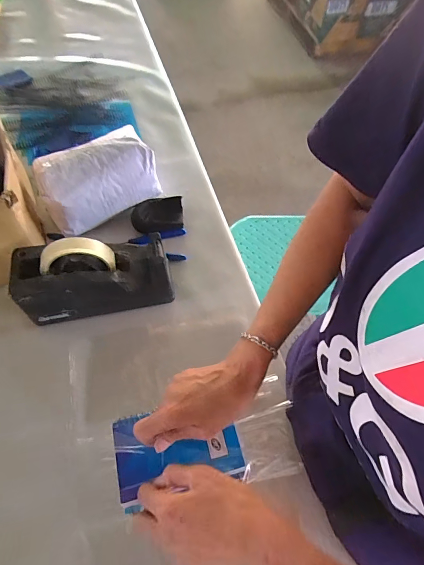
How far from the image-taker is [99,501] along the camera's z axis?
0.41 metres

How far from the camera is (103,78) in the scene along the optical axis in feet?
2.66

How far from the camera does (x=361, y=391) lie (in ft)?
0.90

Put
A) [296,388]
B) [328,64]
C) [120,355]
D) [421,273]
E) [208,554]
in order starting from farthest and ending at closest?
[328,64], [120,355], [296,388], [208,554], [421,273]

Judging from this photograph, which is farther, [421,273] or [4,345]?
[4,345]

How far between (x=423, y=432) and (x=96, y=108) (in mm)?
755

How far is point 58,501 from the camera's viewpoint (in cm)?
41.2

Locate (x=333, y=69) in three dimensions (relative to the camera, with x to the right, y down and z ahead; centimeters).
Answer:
(69.5, -121.9, 208.0)

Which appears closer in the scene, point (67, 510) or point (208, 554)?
point (208, 554)

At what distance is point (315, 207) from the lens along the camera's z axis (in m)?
0.37

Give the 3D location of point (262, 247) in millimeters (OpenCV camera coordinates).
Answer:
(126, -89, 910)

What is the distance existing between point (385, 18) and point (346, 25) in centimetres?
23.6

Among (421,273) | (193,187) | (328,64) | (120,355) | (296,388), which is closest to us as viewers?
(421,273)

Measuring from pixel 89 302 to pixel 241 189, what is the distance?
1278 mm

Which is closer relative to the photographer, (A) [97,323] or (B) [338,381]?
(B) [338,381]

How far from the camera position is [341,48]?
2016mm

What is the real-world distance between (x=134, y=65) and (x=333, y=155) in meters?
0.71

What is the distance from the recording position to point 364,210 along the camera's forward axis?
0.35 metres

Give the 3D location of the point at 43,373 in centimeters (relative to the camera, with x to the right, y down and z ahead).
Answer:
(-22.2, 12.0, 47.8)

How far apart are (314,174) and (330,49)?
89.0 centimetres

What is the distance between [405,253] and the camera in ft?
0.69

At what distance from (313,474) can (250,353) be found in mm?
136

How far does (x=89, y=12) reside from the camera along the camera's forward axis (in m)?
0.97
